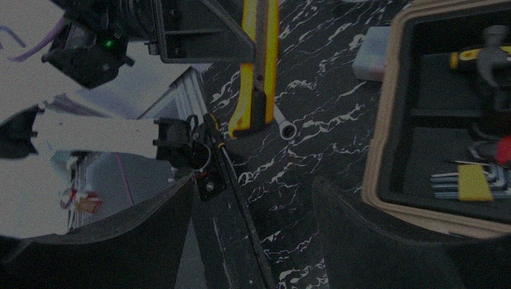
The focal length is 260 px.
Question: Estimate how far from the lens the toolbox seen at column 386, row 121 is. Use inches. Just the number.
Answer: 10.2

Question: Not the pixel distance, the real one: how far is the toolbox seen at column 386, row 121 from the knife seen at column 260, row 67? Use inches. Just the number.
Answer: 5.7

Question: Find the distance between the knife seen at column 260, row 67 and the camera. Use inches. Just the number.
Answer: 7.8

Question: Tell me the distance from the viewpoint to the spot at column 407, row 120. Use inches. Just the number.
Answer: 10.4

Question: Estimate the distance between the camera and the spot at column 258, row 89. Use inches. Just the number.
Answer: 7.8

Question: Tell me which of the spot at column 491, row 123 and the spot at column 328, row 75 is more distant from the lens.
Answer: spot at column 328, row 75

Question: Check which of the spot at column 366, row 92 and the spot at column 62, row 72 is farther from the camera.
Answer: spot at column 366, row 92

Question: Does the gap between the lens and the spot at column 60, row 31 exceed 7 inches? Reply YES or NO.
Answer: YES.

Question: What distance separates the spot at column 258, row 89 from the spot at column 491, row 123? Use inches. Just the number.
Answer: 8.2

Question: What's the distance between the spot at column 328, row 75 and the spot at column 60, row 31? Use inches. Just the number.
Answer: 17.0

